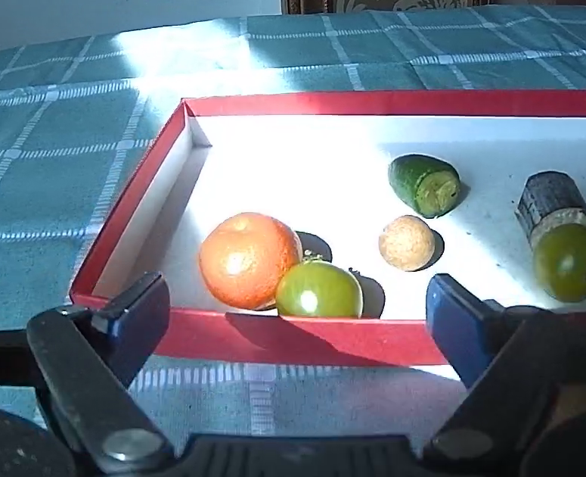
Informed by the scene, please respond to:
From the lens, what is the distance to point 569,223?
229 millimetres

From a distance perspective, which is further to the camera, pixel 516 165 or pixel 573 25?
pixel 573 25

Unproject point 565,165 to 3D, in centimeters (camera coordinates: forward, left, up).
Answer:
(31.8, -16.8, 4.0)

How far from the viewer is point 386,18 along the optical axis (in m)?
0.57

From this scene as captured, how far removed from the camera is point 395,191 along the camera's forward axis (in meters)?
0.29

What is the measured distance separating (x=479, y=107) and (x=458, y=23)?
0.914 feet

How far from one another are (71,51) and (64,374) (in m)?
0.57

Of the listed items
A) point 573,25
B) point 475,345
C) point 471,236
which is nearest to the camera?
point 475,345

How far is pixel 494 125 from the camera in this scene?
0.34m

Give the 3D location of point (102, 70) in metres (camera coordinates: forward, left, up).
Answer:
(0.509, 0.187, 0.158)

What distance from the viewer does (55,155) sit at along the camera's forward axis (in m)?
0.38

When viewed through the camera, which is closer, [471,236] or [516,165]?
[471,236]

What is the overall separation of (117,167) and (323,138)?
5.36 inches

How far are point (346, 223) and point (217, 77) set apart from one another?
9.49 inches

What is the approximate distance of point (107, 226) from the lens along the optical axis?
0.25 m

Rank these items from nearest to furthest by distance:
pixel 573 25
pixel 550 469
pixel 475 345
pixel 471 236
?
pixel 550 469 < pixel 475 345 < pixel 471 236 < pixel 573 25

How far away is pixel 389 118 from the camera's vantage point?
0.35 meters

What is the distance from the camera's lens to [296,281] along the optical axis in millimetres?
217

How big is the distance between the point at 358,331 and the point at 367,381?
0.090 feet

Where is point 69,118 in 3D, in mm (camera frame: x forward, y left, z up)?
(424, 182, 92)

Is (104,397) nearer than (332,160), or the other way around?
(104,397)

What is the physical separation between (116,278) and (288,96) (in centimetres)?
16.5

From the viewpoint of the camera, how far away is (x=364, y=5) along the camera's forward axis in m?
0.84
